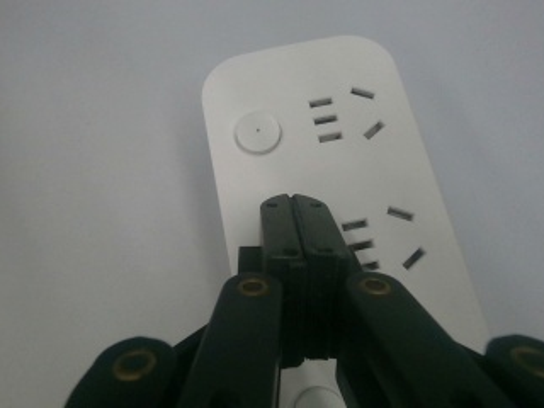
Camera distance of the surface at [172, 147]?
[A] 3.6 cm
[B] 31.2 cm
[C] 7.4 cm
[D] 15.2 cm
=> D
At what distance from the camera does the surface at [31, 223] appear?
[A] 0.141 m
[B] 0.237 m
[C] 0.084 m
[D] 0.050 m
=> A
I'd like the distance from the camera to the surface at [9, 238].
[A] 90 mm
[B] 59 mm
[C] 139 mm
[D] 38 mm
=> C
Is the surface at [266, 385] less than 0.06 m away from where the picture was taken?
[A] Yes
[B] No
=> A
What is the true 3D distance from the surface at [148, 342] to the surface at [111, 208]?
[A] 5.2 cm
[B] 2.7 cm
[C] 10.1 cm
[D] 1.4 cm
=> C
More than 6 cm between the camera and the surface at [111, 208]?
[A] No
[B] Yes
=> B
